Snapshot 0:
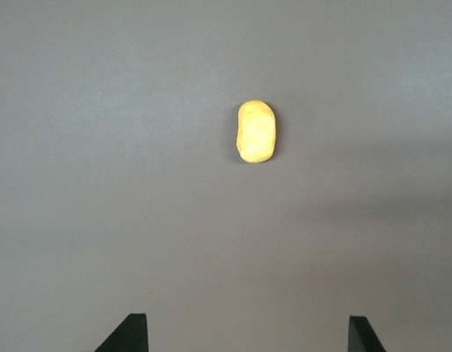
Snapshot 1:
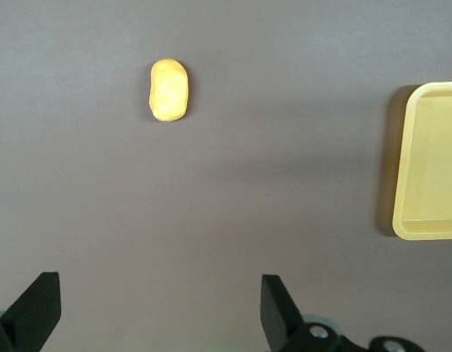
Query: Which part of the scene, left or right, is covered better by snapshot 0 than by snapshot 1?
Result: left
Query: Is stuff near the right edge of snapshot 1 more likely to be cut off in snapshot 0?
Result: yes
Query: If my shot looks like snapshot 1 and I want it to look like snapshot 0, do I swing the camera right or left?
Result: left
